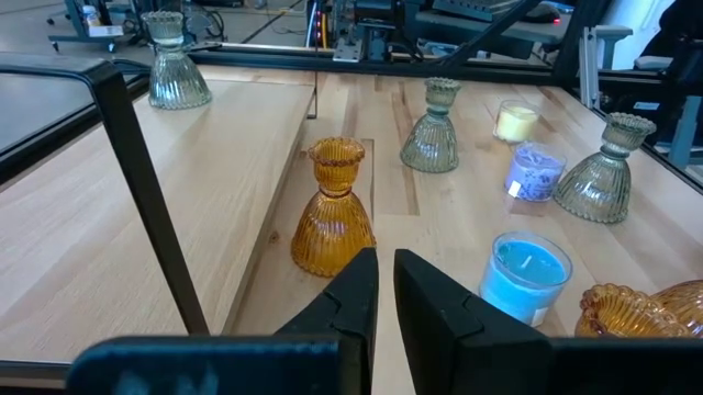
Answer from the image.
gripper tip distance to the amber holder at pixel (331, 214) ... 14.8 centimetres
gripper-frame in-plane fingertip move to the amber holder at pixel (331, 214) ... 2.7 centimetres left, 4.1 centimetres down
